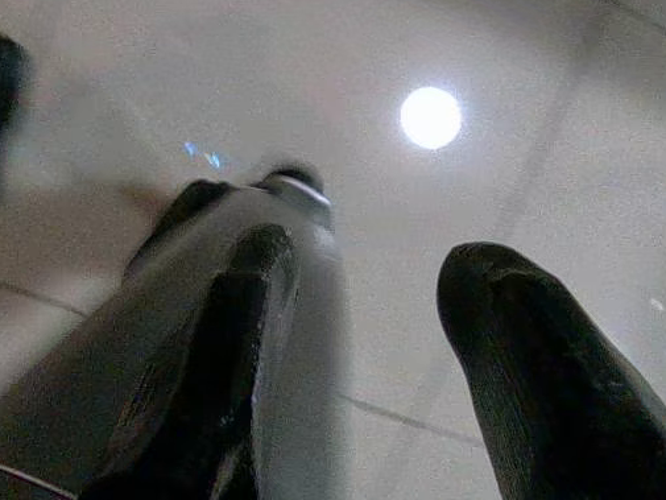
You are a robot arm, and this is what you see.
(1) Could you estimate how far the point at (550, 169) is from the camera?
Solution: 59.7 centimeters
(2) Between the point at (612, 17) and the point at (278, 191), how far is it?
Solution: 42.7 centimeters
(3) Determine whether the point at (612, 17) is located at a distance greater than 80 centimeters from the camera. Yes or no?
Solution: no
(4) Which is closer to where the photo was taken from, the point at (278, 191) or the point at (398, 65)?
Solution: the point at (278, 191)
(5) I wonder if the point at (9, 151) is further away from the camera than the point at (443, 301). Yes or no?
Solution: yes
(6) Judging from the image, how far is the point at (443, 301) from the point at (397, 490)?
Solution: 63.1 centimeters
(7) What's the camera depth reading for the point at (397, 490)?
Solution: 66.5 centimeters
